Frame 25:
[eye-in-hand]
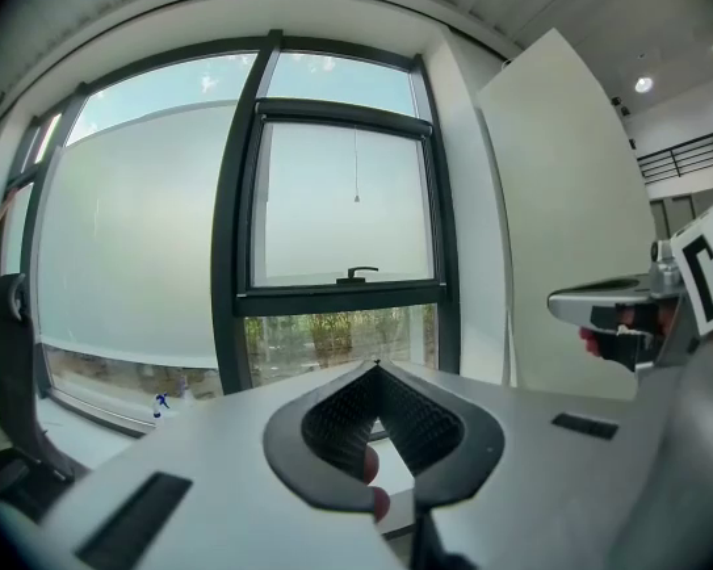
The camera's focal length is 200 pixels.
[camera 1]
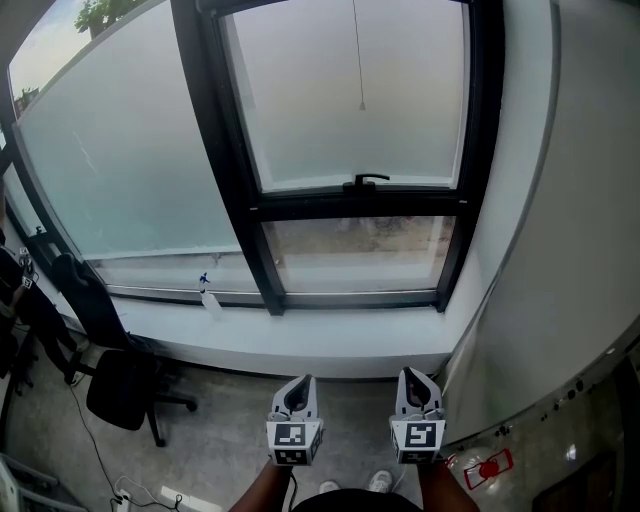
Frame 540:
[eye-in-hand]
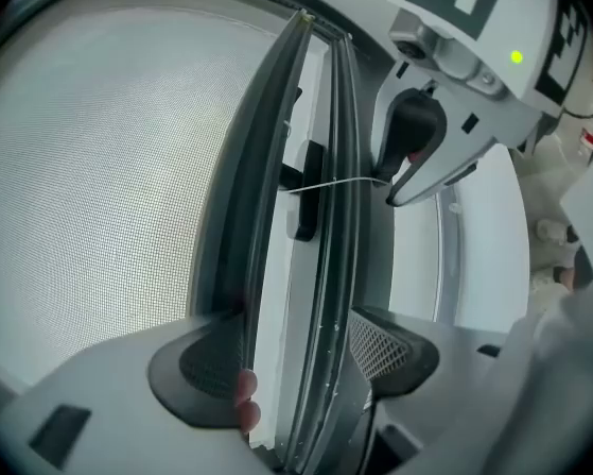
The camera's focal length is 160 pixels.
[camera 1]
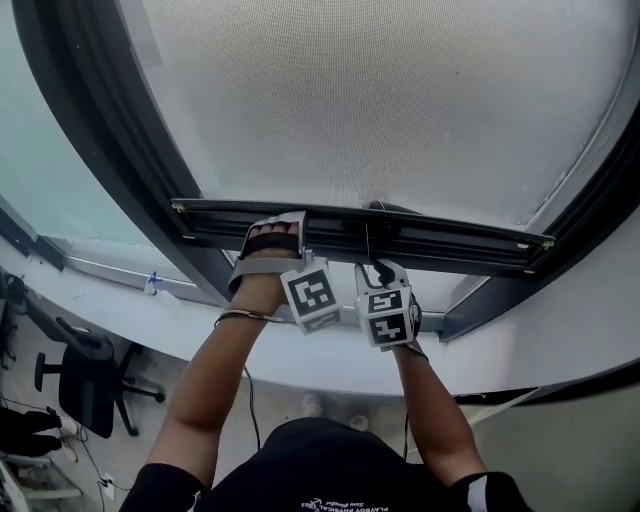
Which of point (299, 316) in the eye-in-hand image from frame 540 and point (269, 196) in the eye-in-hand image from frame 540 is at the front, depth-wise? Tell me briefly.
Point (269, 196) in the eye-in-hand image from frame 540 is nearer.
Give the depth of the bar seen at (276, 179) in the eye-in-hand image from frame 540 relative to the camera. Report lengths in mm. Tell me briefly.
Approximately 121 millimetres.
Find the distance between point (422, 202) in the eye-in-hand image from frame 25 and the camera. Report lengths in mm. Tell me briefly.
Maybe 893 millimetres.
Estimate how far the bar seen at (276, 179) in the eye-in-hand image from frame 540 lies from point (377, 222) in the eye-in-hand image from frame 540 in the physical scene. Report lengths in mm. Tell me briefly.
Approximately 107 millimetres.
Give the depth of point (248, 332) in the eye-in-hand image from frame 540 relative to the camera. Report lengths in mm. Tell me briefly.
Point (248, 332) in the eye-in-hand image from frame 540 sits about 107 millimetres away.
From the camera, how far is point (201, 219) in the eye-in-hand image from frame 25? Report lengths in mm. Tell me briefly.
Roughly 672 millimetres from the viewpoint.
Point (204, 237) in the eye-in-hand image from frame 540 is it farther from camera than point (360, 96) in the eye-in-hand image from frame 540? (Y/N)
N
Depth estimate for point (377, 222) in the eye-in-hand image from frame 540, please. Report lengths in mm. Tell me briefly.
It's roughly 152 millimetres from the lens.
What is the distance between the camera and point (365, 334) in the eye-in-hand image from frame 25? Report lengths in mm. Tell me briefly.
Looks like 881 millimetres.
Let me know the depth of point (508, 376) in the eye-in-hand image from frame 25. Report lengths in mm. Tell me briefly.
Roughly 542 millimetres.
